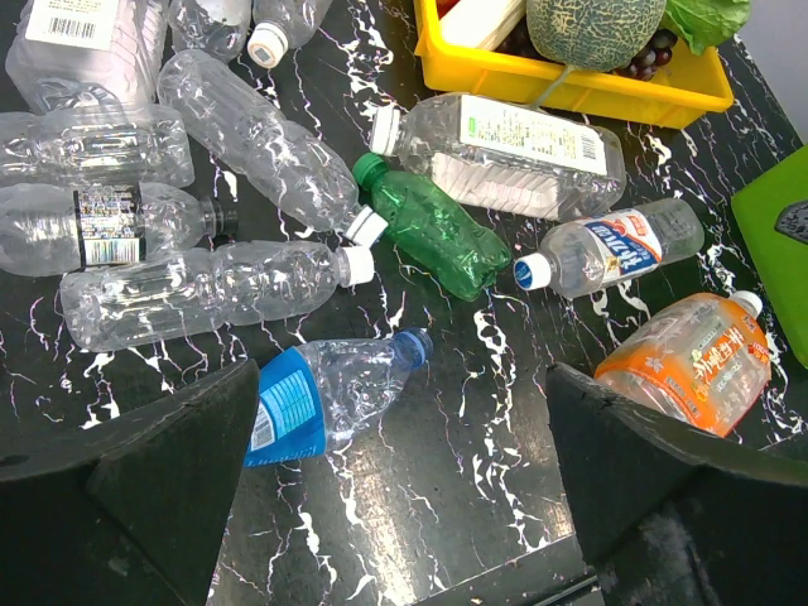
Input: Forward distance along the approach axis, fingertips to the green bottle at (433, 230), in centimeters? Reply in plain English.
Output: The approach-axis offset between the TCP and the green bottle at (433, 230) is 22.8 centimeters.
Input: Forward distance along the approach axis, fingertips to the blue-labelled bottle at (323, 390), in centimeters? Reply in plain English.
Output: The approach-axis offset between the TCP and the blue-labelled bottle at (323, 390) is 9.3 centimeters.
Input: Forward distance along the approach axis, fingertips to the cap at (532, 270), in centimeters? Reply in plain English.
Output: The approach-axis offset between the TCP and the cap at (532, 270) is 21.6 centimeters.
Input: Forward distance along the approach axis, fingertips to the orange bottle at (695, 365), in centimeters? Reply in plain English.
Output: The approach-axis offset between the TCP and the orange bottle at (695, 365) is 14.0 centimeters.
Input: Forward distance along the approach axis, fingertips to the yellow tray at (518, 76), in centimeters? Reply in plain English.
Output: The approach-axis offset between the TCP and the yellow tray at (518, 76) is 41.5 centimeters.
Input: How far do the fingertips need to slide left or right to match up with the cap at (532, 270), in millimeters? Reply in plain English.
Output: Compared with the fingertips, the cap at (532, 270) sits off to the side by 109 millimeters to the right.
